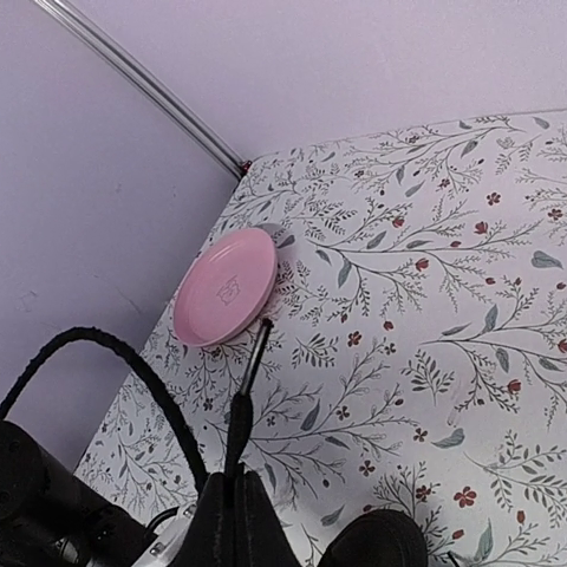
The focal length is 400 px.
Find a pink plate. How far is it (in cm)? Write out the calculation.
Pixel: (226, 288)
Opposite edges: (178, 337), (273, 242)
Size in pixels = √((273 − 178)² + (337 − 242)²) = 134 px
Real size ≈ 19.5 cm
Distance = focal length × real size / size in pixels = 400 × 19.5 / 134 = 58.2 cm
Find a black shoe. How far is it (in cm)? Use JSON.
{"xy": [384, 538], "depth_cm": 22.5}
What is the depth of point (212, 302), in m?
0.60
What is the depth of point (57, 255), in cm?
65.7
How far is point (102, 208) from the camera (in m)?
0.70
